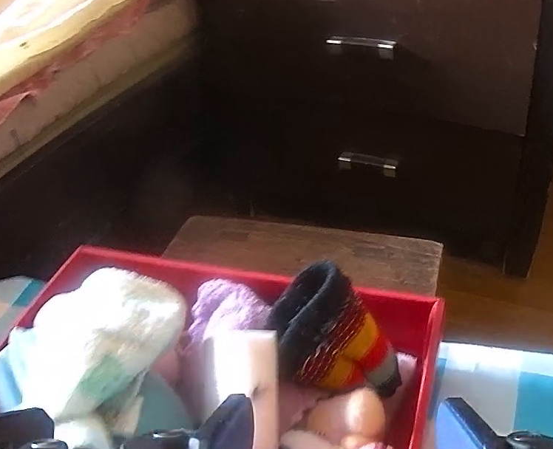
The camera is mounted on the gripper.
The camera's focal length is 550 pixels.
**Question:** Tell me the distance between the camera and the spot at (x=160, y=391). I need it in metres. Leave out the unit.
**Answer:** 0.304

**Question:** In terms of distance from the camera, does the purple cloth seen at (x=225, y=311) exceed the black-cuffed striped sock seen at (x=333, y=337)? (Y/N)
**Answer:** Y

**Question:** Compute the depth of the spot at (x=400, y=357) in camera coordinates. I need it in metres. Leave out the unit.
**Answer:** 0.355

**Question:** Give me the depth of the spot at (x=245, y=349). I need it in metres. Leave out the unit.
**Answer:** 0.265

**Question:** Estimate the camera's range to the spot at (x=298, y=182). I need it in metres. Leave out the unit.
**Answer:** 0.891

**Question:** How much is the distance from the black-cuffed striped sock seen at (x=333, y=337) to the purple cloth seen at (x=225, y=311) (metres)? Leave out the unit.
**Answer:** 0.089

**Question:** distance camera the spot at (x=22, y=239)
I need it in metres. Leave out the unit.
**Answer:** 0.594

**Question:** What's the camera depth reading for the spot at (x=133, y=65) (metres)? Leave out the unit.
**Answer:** 0.725

